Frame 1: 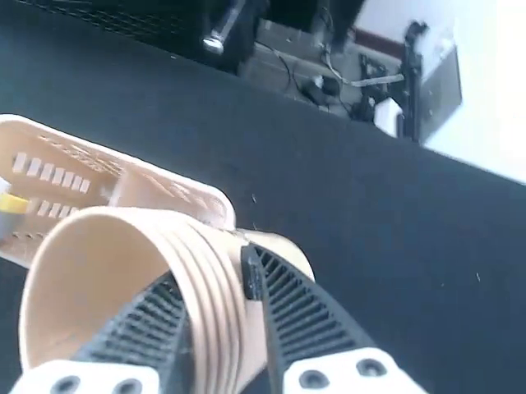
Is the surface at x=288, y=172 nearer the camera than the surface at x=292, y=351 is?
no

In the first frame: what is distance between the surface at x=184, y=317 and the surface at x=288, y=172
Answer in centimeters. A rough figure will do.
33

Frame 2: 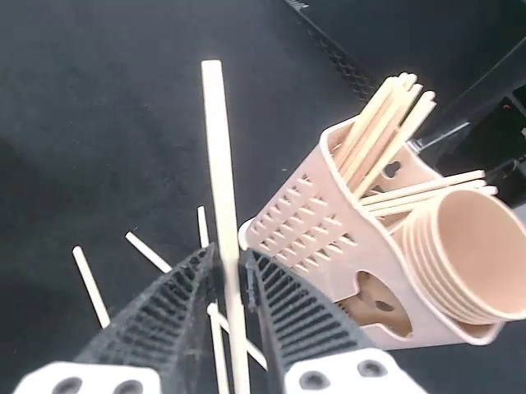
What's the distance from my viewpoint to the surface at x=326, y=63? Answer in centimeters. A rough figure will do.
49

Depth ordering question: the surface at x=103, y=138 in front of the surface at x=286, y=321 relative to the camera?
no

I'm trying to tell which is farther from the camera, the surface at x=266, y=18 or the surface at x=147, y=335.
surface at x=266, y=18

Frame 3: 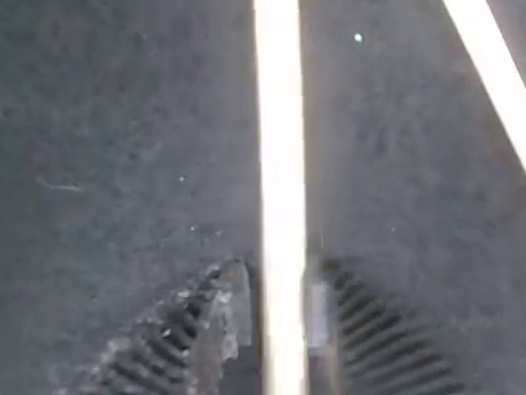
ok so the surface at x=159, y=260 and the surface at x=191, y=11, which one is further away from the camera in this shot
surface at x=159, y=260

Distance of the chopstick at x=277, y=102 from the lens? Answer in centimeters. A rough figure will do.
11

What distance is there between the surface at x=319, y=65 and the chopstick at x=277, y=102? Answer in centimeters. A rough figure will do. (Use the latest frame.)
1

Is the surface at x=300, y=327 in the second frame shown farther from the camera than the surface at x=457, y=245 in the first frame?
no

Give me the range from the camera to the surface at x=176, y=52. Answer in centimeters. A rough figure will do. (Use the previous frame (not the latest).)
40

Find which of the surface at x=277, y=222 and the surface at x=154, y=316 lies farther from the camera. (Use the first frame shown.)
surface at x=277, y=222

